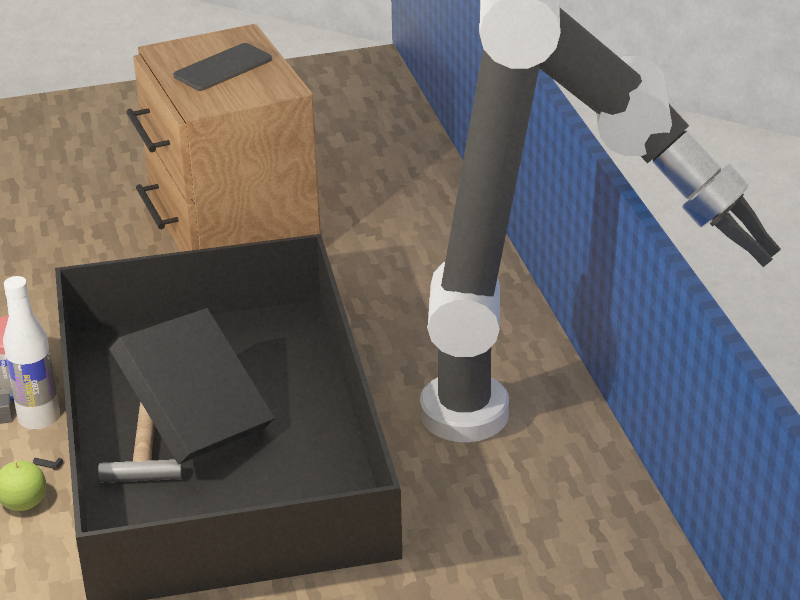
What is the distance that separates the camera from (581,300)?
2.510 metres

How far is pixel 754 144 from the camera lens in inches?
180.55

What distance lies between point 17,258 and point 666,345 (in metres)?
1.148

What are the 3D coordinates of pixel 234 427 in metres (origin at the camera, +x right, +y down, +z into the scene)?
(-0.226, 0.174, 2.367)

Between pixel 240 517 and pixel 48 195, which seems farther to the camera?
pixel 48 195

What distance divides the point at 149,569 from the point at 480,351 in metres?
0.527

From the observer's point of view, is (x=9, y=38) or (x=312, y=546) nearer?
(x=312, y=546)

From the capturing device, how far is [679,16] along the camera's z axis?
15.093 feet

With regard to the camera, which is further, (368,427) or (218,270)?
(218,270)

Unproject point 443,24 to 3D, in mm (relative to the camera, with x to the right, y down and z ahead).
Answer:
(76, -479, 3018)

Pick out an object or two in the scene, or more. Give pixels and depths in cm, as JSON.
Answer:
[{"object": "phone", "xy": [222, 66], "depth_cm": 271.3}, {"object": "bottle", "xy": [28, 360], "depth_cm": 238.5}]

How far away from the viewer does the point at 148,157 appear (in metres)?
2.871

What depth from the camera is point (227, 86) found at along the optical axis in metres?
2.676

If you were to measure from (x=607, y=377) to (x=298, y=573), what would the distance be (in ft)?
1.793

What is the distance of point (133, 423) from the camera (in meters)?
2.454

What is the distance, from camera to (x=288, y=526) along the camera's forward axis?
7.051ft

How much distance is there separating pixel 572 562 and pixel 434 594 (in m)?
0.185

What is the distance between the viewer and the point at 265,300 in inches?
105.28
